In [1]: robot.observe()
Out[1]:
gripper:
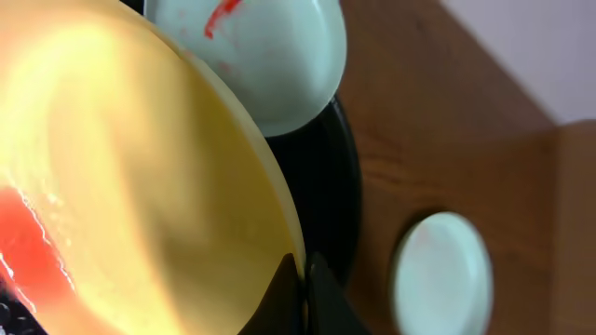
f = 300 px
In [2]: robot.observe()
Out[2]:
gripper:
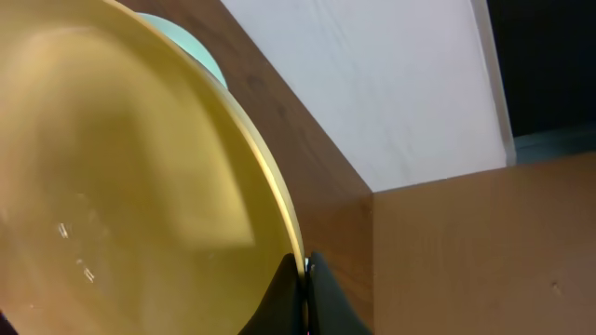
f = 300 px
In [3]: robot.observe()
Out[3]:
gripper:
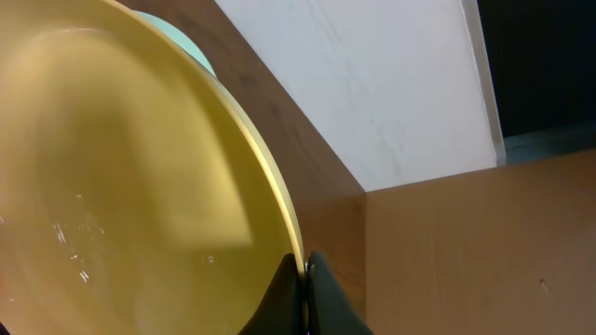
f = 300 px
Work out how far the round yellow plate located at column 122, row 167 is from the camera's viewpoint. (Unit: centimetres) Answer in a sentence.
It's 11.7 cm away.
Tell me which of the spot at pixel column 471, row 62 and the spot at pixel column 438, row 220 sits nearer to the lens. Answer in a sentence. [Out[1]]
The spot at pixel column 438, row 220 is closest.
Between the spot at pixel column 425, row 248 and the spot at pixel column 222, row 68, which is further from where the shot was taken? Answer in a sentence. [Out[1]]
The spot at pixel column 425, row 248 is more distant.
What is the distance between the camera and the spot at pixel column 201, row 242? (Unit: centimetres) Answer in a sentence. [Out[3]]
I'd say 11.4 cm.
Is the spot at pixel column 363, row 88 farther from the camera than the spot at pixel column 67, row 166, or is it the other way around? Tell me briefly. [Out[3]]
the spot at pixel column 363, row 88
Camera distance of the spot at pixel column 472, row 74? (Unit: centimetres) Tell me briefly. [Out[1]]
Somewhere near 52.3 cm.
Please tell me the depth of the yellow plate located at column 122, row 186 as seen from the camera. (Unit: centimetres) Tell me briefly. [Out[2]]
Maybe 11.9 cm.
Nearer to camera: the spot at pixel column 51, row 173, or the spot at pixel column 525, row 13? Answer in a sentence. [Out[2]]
The spot at pixel column 51, row 173 is nearer.
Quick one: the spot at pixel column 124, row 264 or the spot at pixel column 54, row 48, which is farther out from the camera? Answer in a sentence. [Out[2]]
The more distant is the spot at pixel column 124, row 264.
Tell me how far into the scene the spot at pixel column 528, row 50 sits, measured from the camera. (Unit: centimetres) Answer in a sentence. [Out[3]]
The spot at pixel column 528, row 50 sits about 59.6 cm away.
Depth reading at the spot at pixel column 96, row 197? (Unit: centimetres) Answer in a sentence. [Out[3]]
The spot at pixel column 96, row 197 sits about 12.2 cm away.
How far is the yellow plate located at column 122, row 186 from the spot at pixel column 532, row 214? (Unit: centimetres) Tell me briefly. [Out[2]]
About 84.1 cm, straight-line.
